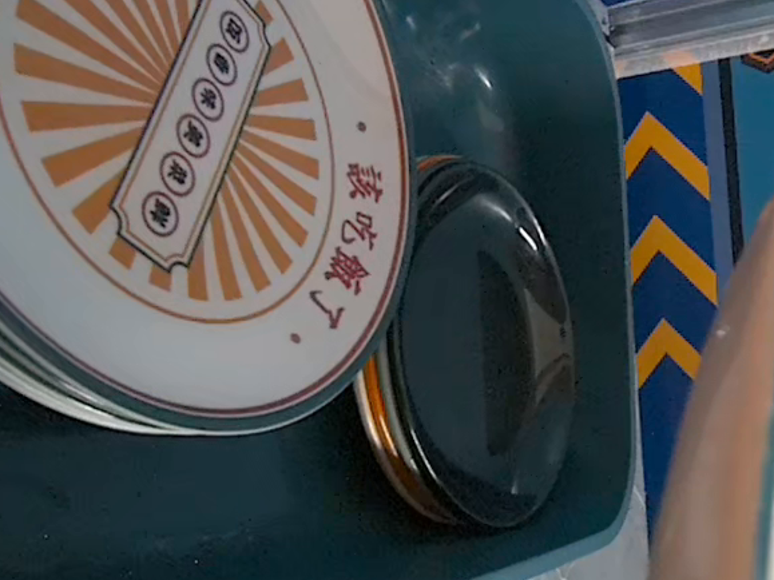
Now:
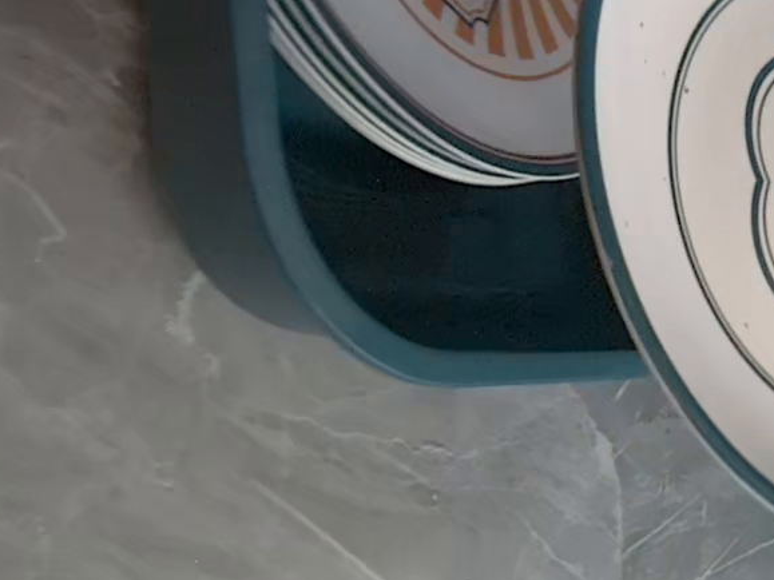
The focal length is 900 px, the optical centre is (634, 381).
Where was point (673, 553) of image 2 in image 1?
out of view
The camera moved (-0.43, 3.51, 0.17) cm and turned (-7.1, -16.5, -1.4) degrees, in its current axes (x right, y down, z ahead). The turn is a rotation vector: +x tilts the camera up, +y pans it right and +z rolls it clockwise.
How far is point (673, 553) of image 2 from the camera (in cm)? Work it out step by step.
Same point in image 1: out of view, so can't triangulate
Estimated depth ≈ 41.0 cm
